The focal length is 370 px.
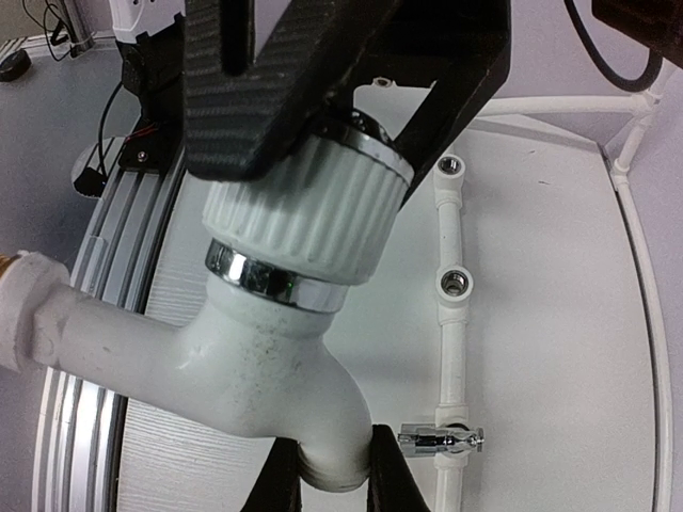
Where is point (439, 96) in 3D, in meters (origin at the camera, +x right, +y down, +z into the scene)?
(0.029, -0.044, 0.091)

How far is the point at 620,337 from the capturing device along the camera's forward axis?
41.8cm

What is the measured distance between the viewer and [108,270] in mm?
357

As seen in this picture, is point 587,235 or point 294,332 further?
point 587,235

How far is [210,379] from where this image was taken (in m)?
0.07

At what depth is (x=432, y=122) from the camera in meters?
0.09

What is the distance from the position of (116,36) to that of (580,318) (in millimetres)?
663

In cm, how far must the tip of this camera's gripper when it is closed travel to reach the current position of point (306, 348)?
4.0

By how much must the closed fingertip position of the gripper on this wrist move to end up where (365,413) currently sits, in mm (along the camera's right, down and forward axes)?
(6, -12, -7)

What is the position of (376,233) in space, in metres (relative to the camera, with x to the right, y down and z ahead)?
(0.008, -0.005, 0.070)

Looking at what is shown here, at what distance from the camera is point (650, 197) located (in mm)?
489

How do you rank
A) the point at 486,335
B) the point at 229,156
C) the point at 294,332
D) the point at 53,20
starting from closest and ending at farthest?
1. the point at 229,156
2. the point at 294,332
3. the point at 486,335
4. the point at 53,20

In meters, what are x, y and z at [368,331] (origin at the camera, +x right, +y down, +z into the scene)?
(0.036, 0.077, 0.377)

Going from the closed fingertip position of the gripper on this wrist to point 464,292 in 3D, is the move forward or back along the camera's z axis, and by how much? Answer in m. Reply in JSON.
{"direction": "forward", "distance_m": 0.254}

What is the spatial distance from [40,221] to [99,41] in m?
0.38

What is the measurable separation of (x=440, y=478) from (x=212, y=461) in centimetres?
22.8

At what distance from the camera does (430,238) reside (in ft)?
1.43

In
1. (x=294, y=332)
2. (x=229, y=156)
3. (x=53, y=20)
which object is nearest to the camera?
(x=229, y=156)

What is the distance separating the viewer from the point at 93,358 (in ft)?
0.20

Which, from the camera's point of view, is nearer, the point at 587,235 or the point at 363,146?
the point at 363,146

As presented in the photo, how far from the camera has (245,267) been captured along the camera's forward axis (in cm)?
6.3

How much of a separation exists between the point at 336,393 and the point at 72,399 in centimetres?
36.4

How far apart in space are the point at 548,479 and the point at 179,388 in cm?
45.2

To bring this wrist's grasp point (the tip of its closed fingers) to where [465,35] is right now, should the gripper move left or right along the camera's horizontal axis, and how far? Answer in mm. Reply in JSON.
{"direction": "right", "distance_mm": 38}

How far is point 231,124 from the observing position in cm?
4.8

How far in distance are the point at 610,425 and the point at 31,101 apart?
1.03 m

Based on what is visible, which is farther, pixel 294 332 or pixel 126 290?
pixel 126 290
